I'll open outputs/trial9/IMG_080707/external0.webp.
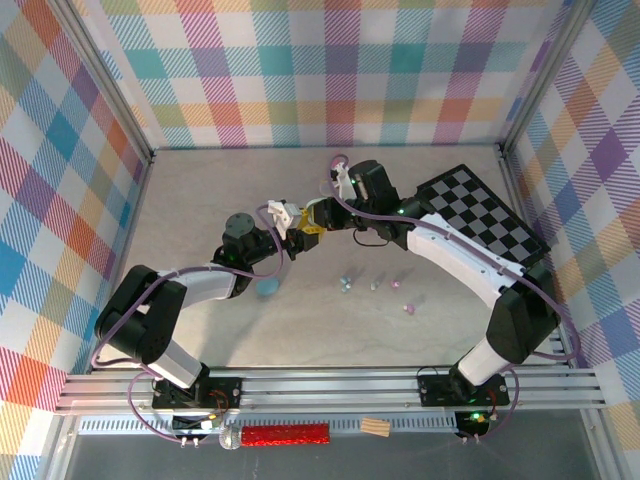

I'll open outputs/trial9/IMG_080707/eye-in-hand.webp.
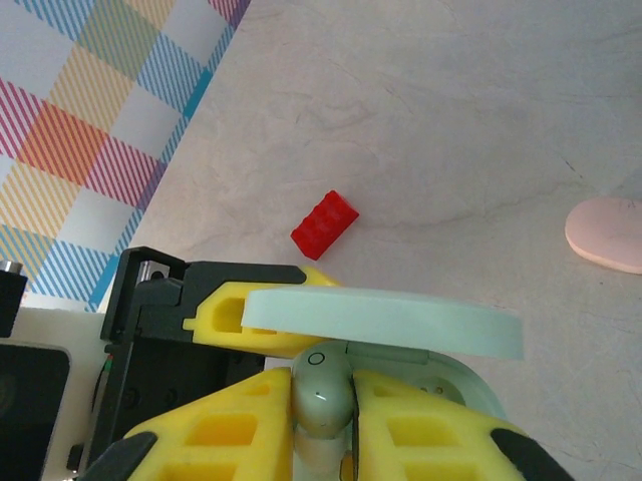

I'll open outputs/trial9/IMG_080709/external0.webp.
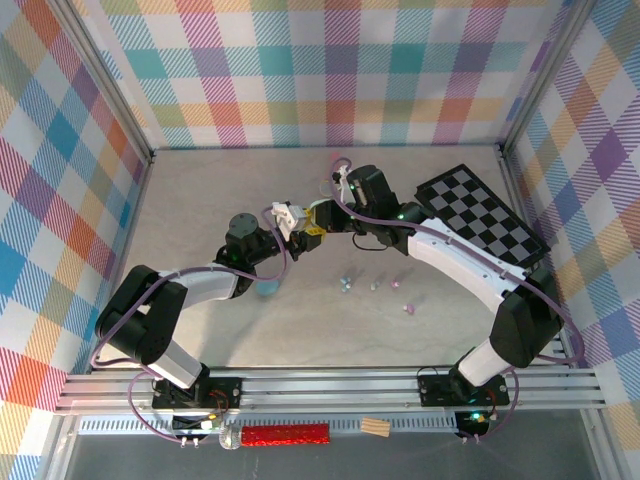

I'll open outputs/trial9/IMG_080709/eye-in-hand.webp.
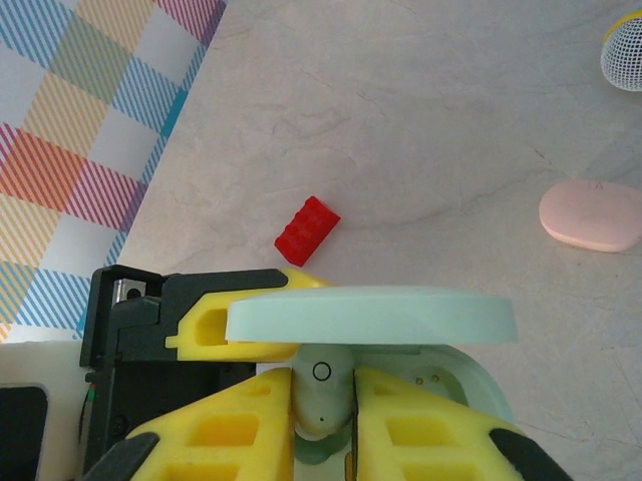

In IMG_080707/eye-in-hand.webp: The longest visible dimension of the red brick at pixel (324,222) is 0.064 m.
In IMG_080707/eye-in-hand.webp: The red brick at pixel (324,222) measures 0.035 m across.
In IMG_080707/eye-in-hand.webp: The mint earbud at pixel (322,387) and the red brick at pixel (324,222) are 0.295 m apart.
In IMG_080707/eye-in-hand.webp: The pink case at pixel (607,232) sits 0.241 m from the camera.
